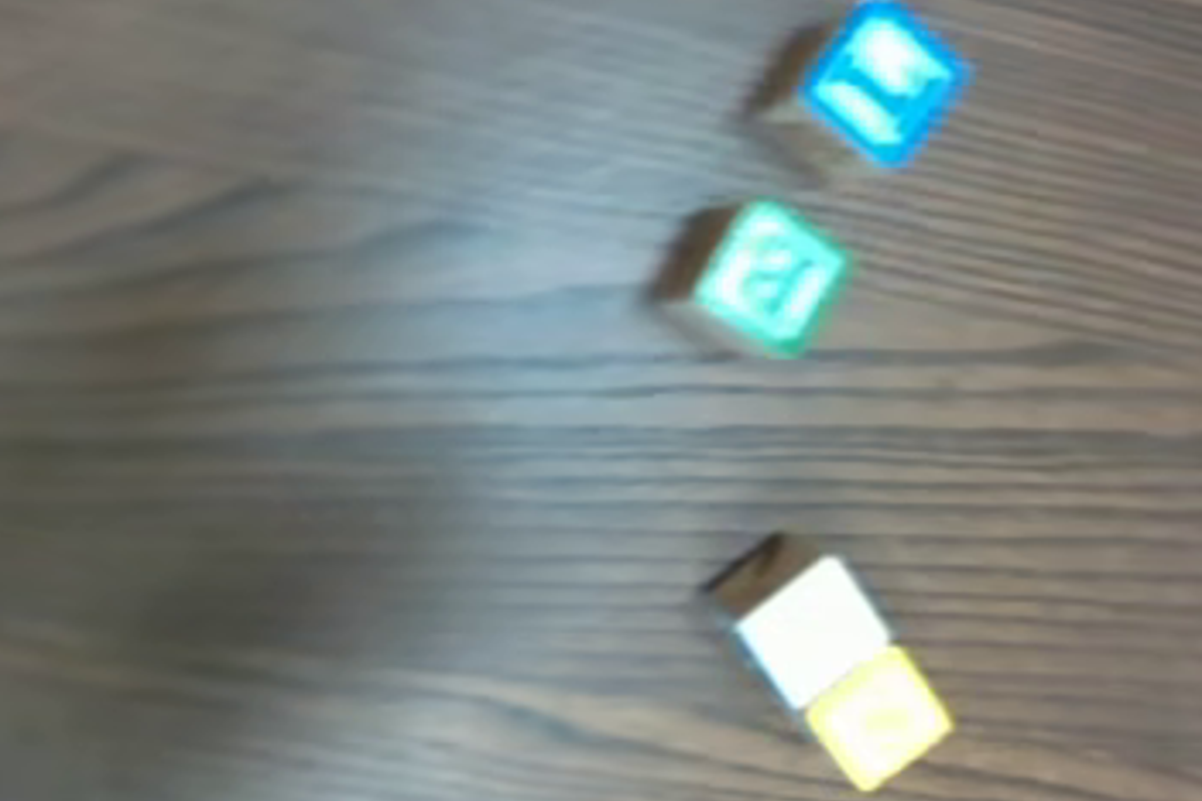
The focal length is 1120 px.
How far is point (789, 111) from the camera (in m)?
0.272
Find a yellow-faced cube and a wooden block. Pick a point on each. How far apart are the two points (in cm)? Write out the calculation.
Yellow-faced cube: at (881, 720), depth ≈ 28.6 cm
Wooden block: at (751, 282), depth ≈ 26.5 cm
Gap across the image ≈ 11.6 cm
Depth gap = 28.6 - 26.5 = 2.1 cm
Total distance = √(gap across the image² + depth gap²) = √(11.6² + 2.1²) = 11.8 cm
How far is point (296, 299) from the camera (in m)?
0.281
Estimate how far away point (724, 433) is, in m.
0.302
